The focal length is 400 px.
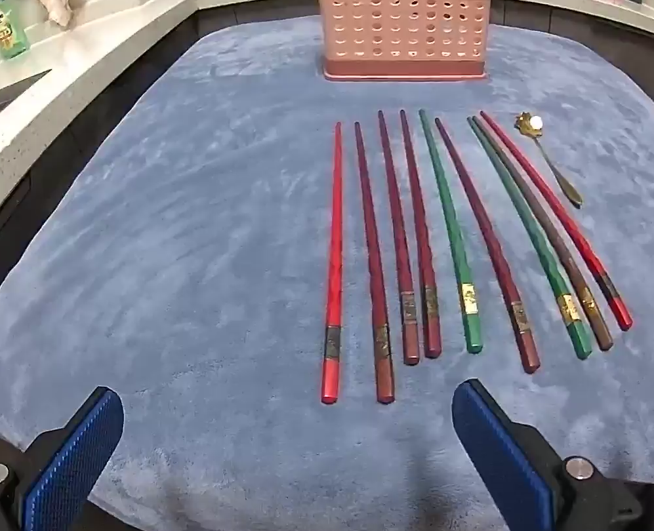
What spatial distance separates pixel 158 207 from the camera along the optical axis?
0.919 ft

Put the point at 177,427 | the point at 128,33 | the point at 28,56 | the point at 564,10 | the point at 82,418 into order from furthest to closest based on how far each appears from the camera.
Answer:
the point at 564,10 > the point at 28,56 > the point at 128,33 > the point at 177,427 > the point at 82,418

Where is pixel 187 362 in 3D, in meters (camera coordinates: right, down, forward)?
(-0.072, 0.051, 0.197)

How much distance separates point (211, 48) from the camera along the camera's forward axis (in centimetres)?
53.3

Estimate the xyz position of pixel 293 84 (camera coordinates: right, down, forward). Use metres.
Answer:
(-0.033, -0.196, 0.405)

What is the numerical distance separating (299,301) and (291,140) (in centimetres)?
16.4

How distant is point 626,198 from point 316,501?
12.59 inches

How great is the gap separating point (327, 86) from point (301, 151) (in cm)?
12.7

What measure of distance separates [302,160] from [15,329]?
24.7 centimetres

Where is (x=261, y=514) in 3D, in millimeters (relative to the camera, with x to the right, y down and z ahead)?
(-26, 109, 151)

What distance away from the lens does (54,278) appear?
0.240 m

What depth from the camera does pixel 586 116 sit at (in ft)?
1.157

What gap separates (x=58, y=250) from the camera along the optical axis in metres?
0.259

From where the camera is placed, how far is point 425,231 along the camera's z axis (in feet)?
0.799

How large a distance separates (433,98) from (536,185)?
151 mm

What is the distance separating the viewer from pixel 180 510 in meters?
0.155

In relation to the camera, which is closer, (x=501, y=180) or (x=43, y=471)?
(x=43, y=471)

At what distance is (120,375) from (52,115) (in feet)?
1.074

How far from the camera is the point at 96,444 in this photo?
0.086 m

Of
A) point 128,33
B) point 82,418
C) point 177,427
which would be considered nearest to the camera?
point 82,418

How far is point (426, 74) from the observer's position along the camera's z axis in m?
0.398

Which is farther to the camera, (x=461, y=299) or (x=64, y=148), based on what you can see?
(x=64, y=148)

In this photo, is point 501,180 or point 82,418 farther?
point 501,180
